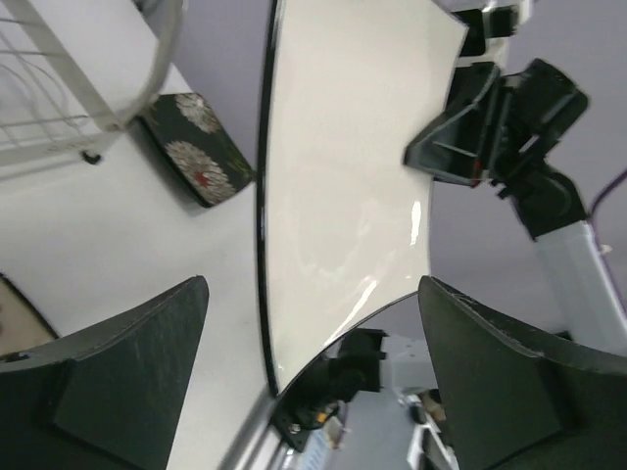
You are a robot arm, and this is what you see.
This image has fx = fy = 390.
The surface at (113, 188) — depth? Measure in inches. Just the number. 19.1
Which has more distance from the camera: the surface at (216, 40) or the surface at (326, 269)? surface at (216, 40)
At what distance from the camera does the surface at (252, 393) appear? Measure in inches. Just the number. 20.5
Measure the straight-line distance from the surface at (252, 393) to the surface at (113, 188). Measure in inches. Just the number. 12.8
